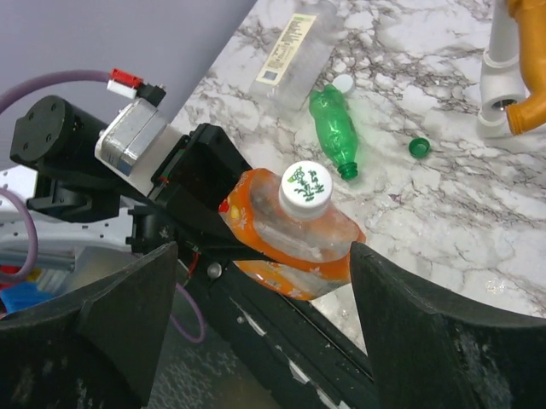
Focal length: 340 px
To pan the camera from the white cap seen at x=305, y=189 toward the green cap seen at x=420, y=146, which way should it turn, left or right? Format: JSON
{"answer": "right"}

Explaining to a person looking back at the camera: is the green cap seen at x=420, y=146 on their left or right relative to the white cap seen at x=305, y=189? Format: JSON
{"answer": "left"}

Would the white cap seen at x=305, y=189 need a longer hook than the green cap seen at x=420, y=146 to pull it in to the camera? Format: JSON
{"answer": "no"}

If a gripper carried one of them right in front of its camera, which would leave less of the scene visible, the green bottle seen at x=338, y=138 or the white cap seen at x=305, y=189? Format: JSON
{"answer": "the green bottle"}

